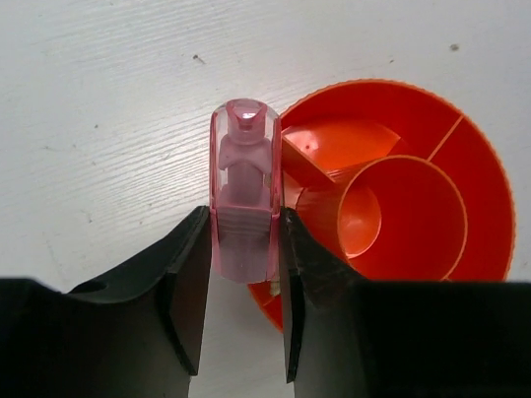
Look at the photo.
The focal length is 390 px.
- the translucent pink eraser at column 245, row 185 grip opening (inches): 1
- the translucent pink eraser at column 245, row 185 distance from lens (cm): 14
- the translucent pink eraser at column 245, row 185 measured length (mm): 65
